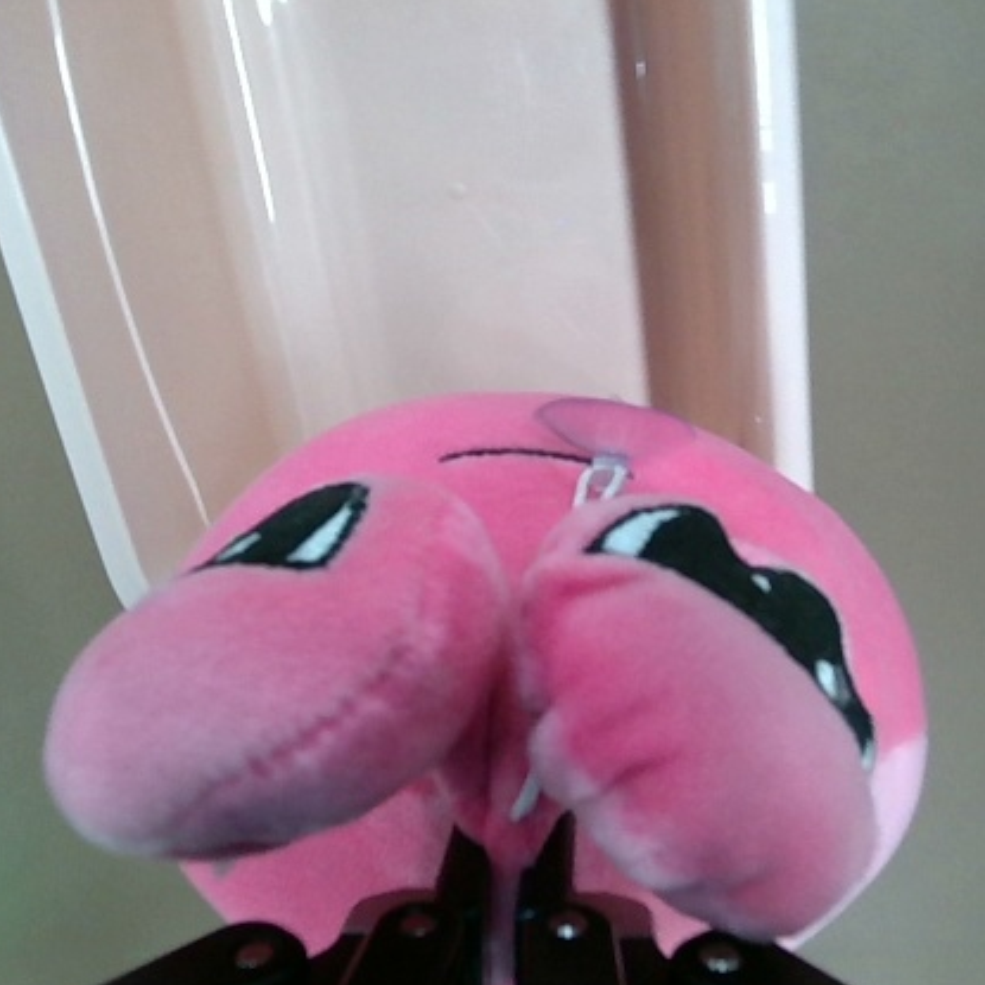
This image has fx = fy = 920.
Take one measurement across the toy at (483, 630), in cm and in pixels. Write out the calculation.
Actual size ≈ 7.6 cm
Opposite edges: (480, 395), (486, 850)
Apparent size = √((486 − 480)² + (850 − 395)²) = 455 px
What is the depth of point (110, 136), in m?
0.321
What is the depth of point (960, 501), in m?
0.444
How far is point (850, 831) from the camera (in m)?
0.105
